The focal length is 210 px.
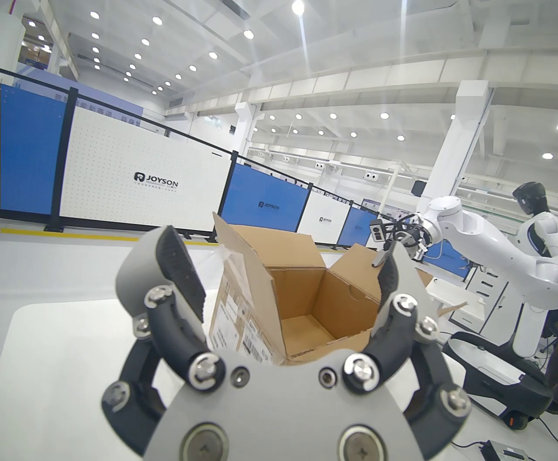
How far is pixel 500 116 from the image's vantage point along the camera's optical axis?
6178 mm

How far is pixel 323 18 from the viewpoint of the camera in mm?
6677

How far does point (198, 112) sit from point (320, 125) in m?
6.612

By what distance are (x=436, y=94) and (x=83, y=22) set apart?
14.676 meters

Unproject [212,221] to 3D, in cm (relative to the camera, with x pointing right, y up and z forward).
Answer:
(-92.6, 11.9, 263.7)

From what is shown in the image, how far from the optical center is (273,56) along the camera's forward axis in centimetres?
888.9

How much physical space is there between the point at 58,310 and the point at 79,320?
0.049 metres

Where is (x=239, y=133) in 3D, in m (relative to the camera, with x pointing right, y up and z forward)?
(-2.355, 4.992, 10.661)

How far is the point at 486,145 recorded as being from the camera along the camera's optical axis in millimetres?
7538

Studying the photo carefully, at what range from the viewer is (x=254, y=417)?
0.063 meters

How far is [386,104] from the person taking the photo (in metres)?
7.942

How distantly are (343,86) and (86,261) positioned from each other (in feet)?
31.877

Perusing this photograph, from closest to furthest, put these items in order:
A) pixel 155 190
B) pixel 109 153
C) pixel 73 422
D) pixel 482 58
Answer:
pixel 73 422
pixel 109 153
pixel 155 190
pixel 482 58

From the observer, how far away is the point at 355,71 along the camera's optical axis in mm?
7919

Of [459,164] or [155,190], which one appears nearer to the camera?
[155,190]

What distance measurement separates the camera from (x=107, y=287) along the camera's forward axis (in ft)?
4.354

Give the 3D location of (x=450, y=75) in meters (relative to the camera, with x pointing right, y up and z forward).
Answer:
(5.114, 4.824, 5.973)

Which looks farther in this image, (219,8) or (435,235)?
(219,8)

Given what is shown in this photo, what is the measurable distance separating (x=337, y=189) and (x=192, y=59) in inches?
373.91

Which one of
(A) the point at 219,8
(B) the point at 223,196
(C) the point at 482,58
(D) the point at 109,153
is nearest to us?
(D) the point at 109,153

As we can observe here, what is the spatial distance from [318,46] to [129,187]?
9336 millimetres

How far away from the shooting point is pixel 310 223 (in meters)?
3.763
